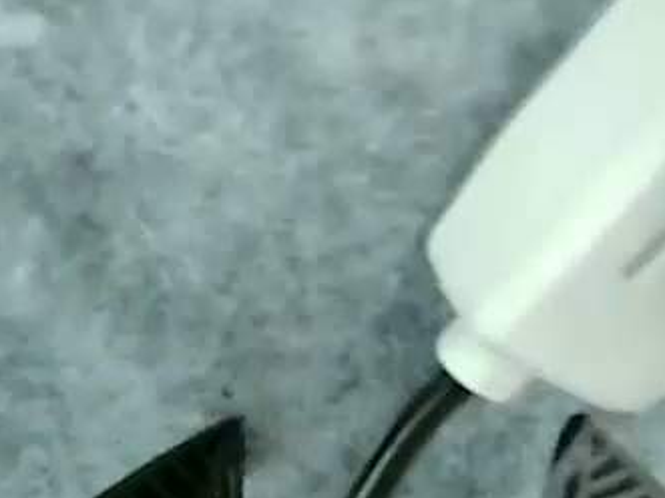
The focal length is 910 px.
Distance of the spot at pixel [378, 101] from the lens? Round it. It's 9 centimeters away.
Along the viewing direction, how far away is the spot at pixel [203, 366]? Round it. Depth: 11 centimeters.
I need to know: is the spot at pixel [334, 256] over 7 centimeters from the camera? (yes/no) Yes.
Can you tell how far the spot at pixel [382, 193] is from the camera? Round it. The depth is 10 centimeters.
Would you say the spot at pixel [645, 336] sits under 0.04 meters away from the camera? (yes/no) No.
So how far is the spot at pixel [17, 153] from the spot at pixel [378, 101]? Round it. I'd say 4 centimeters.
